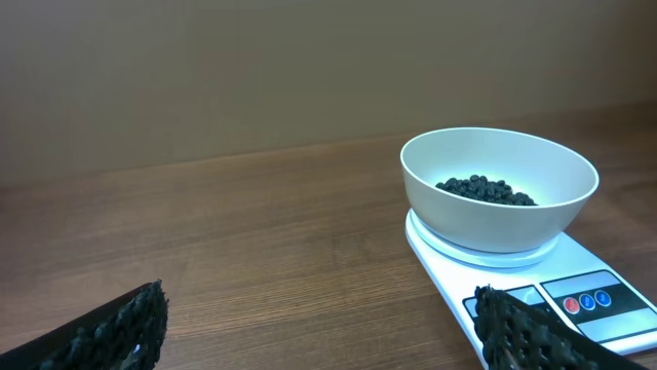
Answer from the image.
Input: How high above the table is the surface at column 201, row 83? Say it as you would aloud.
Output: thirteen centimetres
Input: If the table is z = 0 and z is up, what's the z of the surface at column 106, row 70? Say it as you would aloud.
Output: sixteen centimetres
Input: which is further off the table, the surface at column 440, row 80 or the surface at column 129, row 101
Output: the surface at column 129, row 101
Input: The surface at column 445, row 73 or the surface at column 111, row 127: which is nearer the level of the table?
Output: the surface at column 111, row 127
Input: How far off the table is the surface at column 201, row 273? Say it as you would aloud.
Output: zero centimetres
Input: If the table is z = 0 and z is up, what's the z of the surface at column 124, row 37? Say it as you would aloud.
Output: twenty-one centimetres
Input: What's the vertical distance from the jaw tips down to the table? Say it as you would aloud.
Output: seventeen centimetres
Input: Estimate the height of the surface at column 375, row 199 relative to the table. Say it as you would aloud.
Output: zero centimetres
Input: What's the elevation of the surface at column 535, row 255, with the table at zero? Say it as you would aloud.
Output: four centimetres
